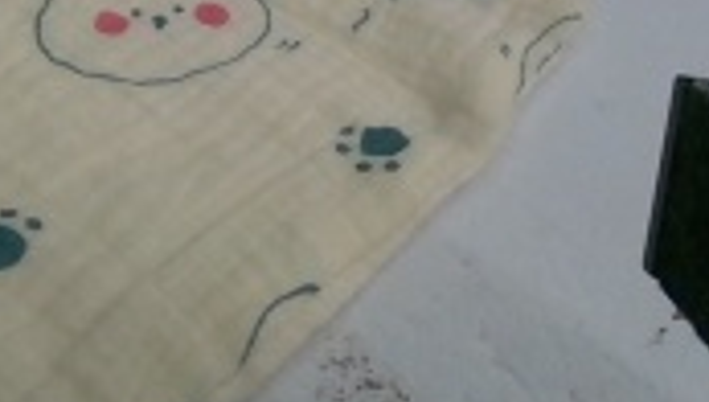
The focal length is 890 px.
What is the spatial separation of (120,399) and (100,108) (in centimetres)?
6.4

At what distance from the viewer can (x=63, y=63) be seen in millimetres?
191

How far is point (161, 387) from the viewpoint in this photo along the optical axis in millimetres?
157

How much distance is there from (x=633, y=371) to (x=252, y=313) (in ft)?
0.232

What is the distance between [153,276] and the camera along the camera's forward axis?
0.168 metres

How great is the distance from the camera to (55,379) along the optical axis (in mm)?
154

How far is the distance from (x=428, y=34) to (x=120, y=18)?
74mm

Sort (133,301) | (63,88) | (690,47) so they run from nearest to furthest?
(133,301)
(63,88)
(690,47)

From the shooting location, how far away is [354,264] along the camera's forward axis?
0.587ft

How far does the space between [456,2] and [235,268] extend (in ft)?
0.311

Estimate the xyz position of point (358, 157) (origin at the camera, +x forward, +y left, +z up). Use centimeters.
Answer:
(19.3, 0.0, 0.9)

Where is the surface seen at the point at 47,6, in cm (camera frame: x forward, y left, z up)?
(19.9, 7.2, 4.6)

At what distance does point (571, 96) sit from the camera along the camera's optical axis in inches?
8.43

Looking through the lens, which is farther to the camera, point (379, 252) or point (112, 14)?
point (112, 14)

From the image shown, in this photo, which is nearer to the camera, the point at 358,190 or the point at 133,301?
the point at 133,301

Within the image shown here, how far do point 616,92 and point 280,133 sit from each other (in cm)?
8.1

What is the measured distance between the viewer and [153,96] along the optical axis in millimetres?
191

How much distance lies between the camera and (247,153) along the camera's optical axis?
7.38 inches

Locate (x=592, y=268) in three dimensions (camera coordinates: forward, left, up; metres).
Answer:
(0.190, -0.046, -0.013)

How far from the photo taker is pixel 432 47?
21.5 cm

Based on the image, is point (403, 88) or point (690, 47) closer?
point (403, 88)

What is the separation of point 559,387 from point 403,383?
29mm

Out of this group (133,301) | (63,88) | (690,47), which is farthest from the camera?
(690,47)
